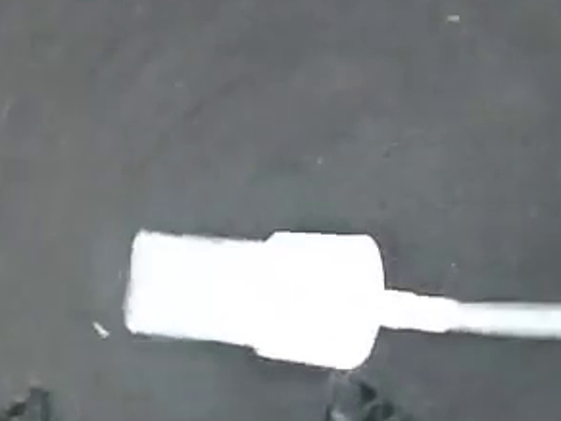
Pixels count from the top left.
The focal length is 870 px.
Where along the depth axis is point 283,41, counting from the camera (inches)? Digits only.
5.9

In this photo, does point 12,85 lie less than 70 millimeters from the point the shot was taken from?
No

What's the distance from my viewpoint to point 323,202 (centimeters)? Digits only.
16.2

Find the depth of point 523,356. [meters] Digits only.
0.181

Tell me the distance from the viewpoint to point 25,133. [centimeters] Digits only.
14.6

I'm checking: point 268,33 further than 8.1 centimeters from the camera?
Yes

